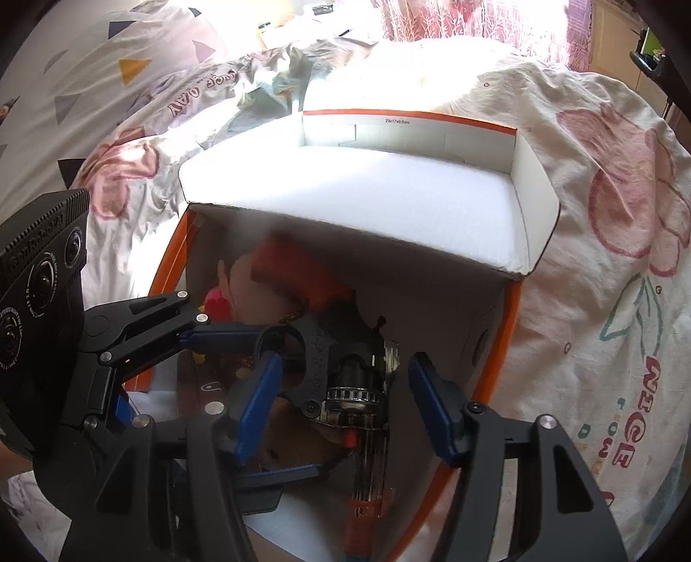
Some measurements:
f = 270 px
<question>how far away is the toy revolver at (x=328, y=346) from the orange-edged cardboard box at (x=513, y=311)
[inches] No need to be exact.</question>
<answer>Around 3 in</answer>
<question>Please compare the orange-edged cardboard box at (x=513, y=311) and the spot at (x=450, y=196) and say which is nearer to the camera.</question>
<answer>The orange-edged cardboard box at (x=513, y=311)</answer>
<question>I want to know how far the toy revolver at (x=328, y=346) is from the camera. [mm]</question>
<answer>Around 130 mm</answer>
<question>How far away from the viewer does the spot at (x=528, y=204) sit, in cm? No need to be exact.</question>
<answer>Around 11 cm</answer>
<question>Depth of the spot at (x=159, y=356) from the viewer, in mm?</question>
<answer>Around 112 mm</answer>
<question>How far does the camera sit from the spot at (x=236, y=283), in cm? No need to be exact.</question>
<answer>Around 17 cm</answer>
